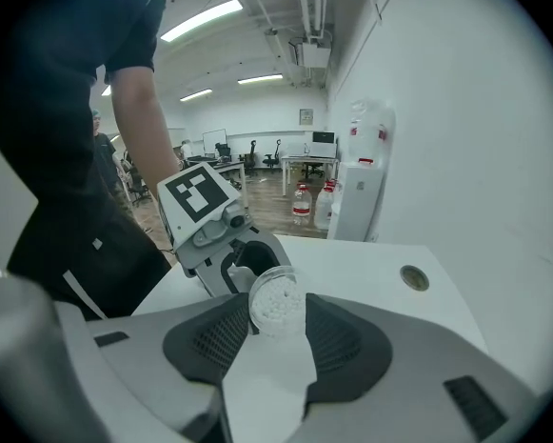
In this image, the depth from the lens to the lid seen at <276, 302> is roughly 0.128 m.
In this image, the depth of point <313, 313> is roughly 0.088 m.
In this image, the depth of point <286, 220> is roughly 2.115 m.
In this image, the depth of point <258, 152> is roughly 5.130 m.
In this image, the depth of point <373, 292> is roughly 0.204 m.
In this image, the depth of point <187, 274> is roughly 0.161 m.
